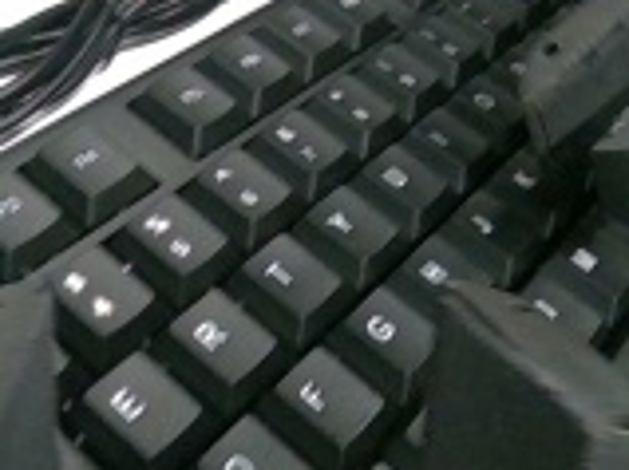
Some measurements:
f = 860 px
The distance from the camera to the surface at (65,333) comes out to 131 mm.
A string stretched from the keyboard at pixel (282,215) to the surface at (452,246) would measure 33 mm.
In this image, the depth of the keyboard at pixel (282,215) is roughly 160 mm.
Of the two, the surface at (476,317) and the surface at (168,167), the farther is the surface at (168,167).
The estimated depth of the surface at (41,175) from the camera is 148 mm.
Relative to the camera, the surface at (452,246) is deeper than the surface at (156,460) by 48 mm.
